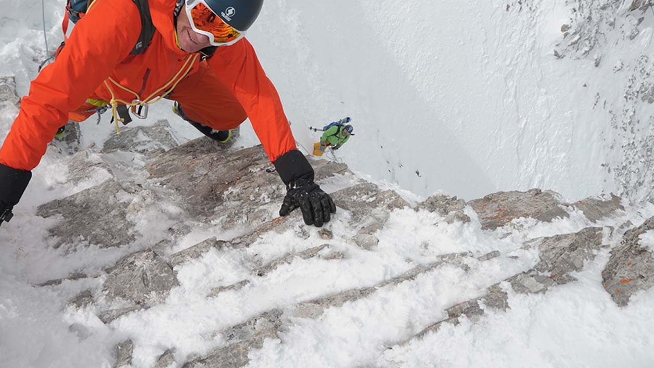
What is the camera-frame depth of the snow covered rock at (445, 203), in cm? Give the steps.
Edge pixels: (422, 201), (462, 210)
Actual size parallel to the image plane ≈ 33.8 cm
Apparent size = √((462 - 422)² + (210 - 201)²) = 41 px
Focal length ≈ 430 px
Depth = focal length · actual size / apparent size = 430 · 33.8 / 41 = 354.5 cm
